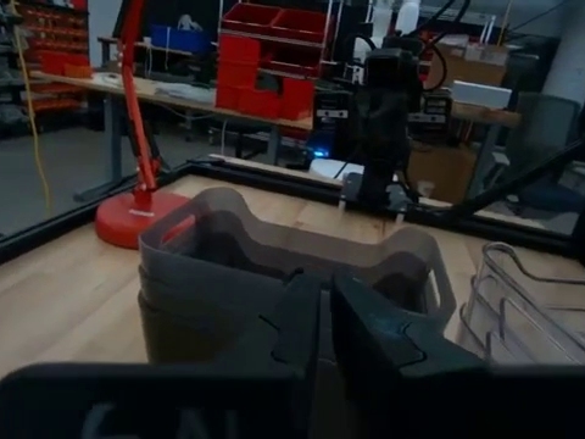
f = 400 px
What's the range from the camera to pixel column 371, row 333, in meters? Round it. 0.07 meters
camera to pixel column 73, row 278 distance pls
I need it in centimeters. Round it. 41 centimeters
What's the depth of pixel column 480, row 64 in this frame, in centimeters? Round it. 259 centimeters
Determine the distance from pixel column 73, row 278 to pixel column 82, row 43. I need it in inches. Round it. 186 inches
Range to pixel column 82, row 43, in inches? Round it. 166 inches
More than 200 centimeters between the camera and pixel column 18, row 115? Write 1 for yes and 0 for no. 1
